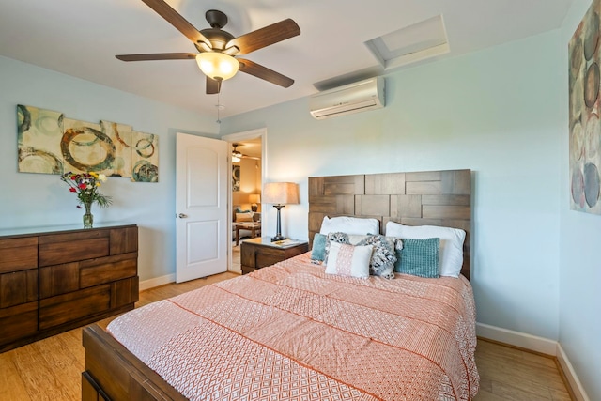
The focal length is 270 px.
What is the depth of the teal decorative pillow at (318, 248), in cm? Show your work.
Edges: (321, 233), (317, 263)
Physical size ≈ 28.5 cm
Size in pixels = sqrt((321 - 317)^2 + (263 - 233)^2) = 30 px
Depth = focal length * physical size / size in pixels = 270 * 28.5 / 30 = 256.5 cm
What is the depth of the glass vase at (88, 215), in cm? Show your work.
Edges: (88, 202), (88, 228)
Physical size ≈ 27.0 cm
Size in pixels = 228 - 202 = 26 px
Depth = focal length * physical size / size in pixels = 270 * 27.0 / 26 = 280.4 cm
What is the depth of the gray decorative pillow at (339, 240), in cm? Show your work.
Edges: (323, 257), (348, 236)
Physical size ≈ 28.7 cm
Size in pixels = sqrt((348 - 323)^2 + (257 - 236)^2) = 33 px
Depth = focal length * physical size / size in pixels = 270 * 28.7 / 33 = 234.8 cm
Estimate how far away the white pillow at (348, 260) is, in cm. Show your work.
Edges: (327, 257), (370, 262)
Physical size ≈ 33.0 cm
Size in pixels = sqrt((370 - 327)^2 + (262 - 257)^2) = 43 px
Depth = focal length * physical size / size in pixels = 270 * 33.0 / 43 = 207.2 cm
